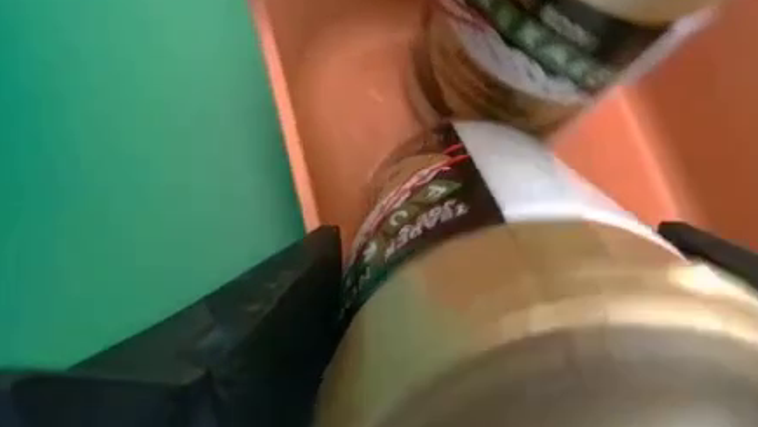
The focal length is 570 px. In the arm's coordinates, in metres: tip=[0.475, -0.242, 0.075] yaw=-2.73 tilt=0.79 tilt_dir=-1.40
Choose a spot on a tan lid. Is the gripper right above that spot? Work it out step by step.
Tan lid: pixel (582, 354)
Going straight down, the gripper lands at: (496, 258)
Offset right in the picture ≈ -0.008 m (measured in the arm's xy plane; from this camera angle, the point appears right of the landing spot)
Offset up in the picture ≈ -0.021 m
Picture right, in the arm's axes = (cos(yaw), sin(yaw)) = (cos(-2.73), sin(-2.73)) = (-0.916, -0.400)
Picture up, in the arm's axes = (-sin(yaw), cos(yaw)) = (0.400, -0.916)
Move = offset right × picture right + offset up × picture up = -0.008 × (-0.916, -0.400) + (-0.021) × (0.400, -0.916) = (-0.001, 0.022) m
Target = tip + move = (0.475, -0.242) + (-0.001, 0.022) = (0.474, -0.220) m
Length of the move = √((-0.001)² + 0.022²) = 0.022 m
Lined up (within 0.02 m)? 0.022 ≥ 0.02, so no
